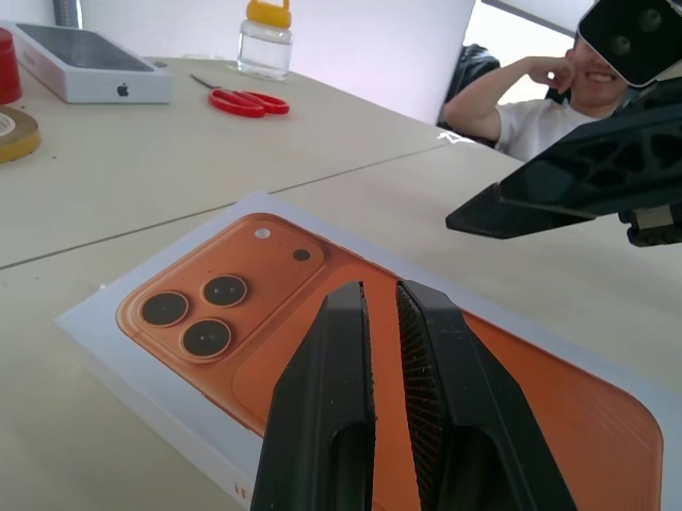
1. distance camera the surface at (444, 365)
It's roughly 6.6 cm from the lens.
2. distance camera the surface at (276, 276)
It's roughly 15.6 cm from the lens.
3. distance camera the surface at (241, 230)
It's roughly 17.4 cm from the lens.
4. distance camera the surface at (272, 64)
It's roughly 61.3 cm from the lens.
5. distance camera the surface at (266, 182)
It's roughly 31.0 cm from the lens.
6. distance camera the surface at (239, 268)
It's roughly 15.7 cm from the lens.
